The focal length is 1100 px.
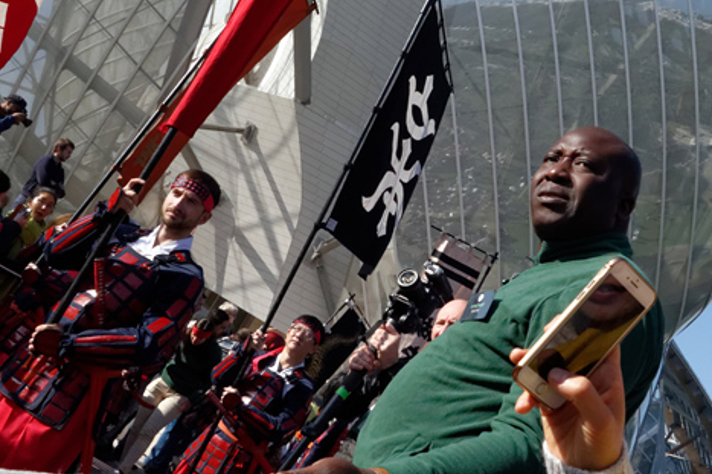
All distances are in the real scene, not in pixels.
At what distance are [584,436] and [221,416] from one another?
5173 millimetres

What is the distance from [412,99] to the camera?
21.2ft

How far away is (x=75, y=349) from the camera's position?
423 centimetres

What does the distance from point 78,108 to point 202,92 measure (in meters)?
13.9

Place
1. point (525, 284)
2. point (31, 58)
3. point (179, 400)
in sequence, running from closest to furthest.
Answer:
point (525, 284)
point (179, 400)
point (31, 58)

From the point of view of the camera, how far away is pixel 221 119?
21139 mm

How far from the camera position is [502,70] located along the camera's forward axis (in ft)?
65.2

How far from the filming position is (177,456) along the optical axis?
833 cm

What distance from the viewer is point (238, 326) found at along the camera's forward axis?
22036mm

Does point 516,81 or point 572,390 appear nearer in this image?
point 572,390

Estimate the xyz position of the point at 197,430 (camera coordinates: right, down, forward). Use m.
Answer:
(-1.15, 1.40, 8.22)

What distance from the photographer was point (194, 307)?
4690mm

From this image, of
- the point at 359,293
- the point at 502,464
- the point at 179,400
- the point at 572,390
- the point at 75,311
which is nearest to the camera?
the point at 572,390

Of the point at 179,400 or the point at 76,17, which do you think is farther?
the point at 76,17

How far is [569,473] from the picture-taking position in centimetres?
146

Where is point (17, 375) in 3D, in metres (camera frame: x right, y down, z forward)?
(-1.25, 0.51, 4.23)

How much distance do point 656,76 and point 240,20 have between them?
55.7 ft

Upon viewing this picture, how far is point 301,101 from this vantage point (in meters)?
20.8

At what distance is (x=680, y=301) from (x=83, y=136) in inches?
474

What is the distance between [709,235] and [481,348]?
20526mm

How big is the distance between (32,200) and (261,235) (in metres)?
12.7

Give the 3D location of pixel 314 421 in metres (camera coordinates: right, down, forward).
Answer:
(-0.17, 0.77, 4.68)

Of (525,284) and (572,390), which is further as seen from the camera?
(525,284)
